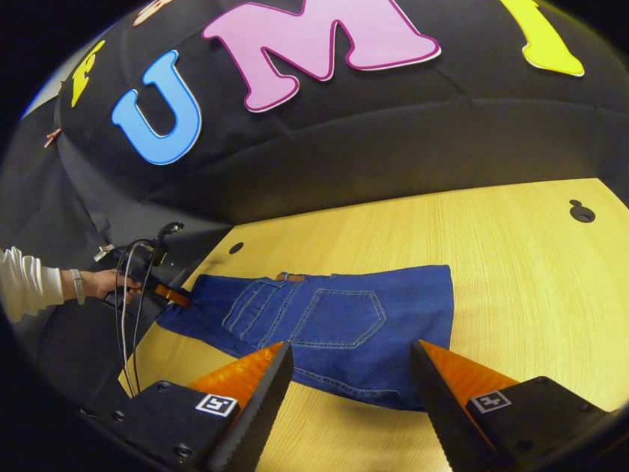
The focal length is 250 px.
From the camera's point of view, which is nearer: the spot at (347,82) or the spot at (475,183)?
spot at (347,82)
Camera-to-spot at (180,128) range? I need it in cm. Leave out the unit.
45.9
Would you say the spot at (194,165) or the spot at (541,287) is farther from the camera?
spot at (194,165)
How far back from the lens is the spot at (308,268)? I need it in cm. Leave out the unit.
47.1
I need to know if the spot at (357,189) is closer than 100 centimeters to the camera. Answer yes or no.
Yes
Let me check the distance from the spot at (357,189) to the spot at (347,82). I need it in cm. Leave out the unit.
27.0
